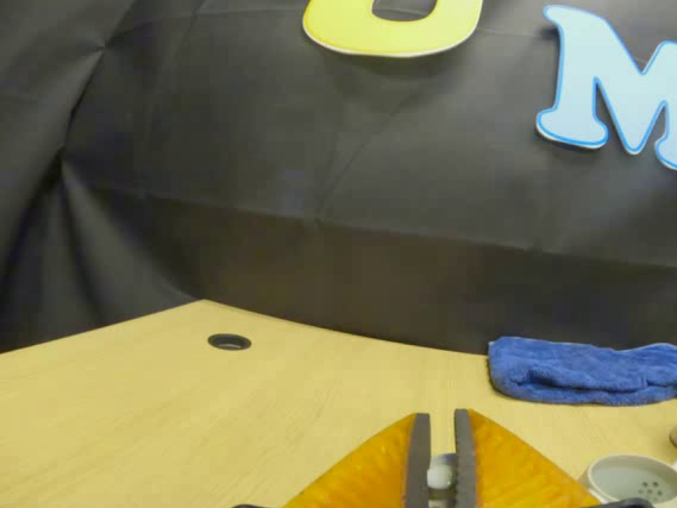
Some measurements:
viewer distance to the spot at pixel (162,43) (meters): 0.653
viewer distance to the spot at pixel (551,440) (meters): 0.282
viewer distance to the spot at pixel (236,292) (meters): 0.662
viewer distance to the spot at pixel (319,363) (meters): 0.473
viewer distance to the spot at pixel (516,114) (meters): 0.510
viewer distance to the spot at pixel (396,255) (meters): 0.569
